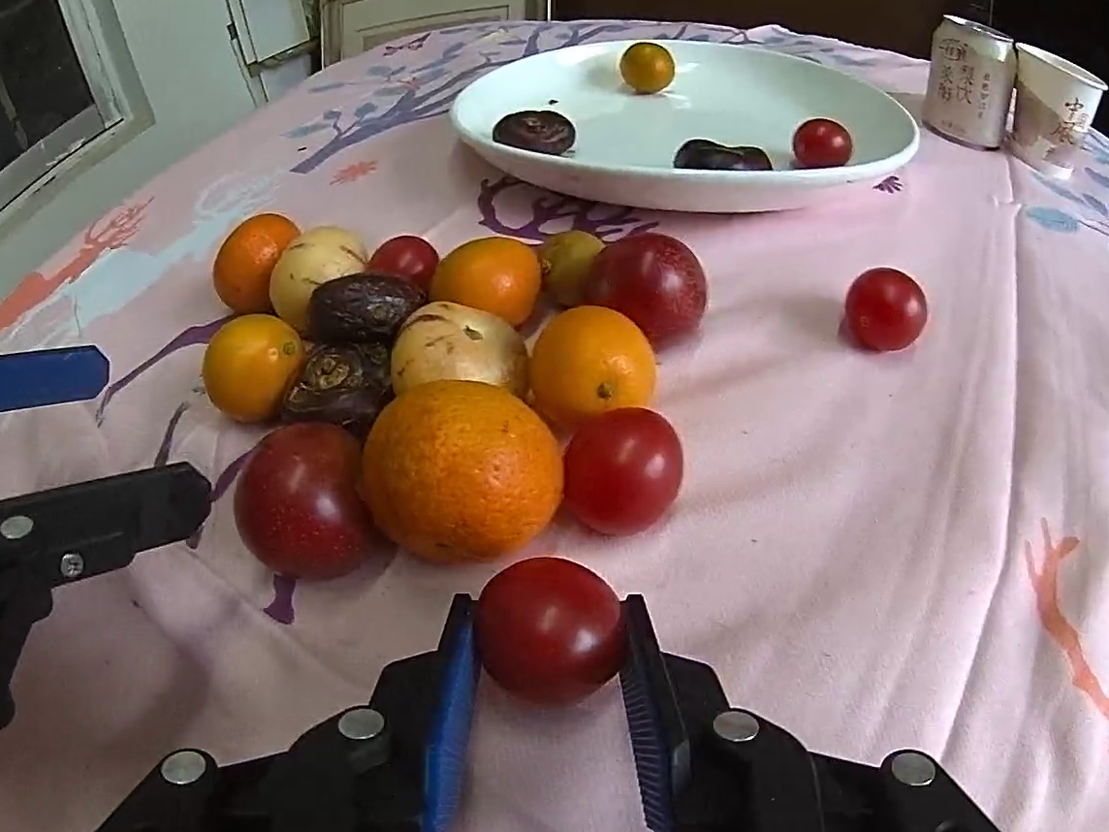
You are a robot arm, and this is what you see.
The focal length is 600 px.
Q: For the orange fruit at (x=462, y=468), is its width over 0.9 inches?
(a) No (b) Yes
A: b
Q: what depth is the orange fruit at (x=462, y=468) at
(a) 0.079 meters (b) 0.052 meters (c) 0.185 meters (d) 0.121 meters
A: d
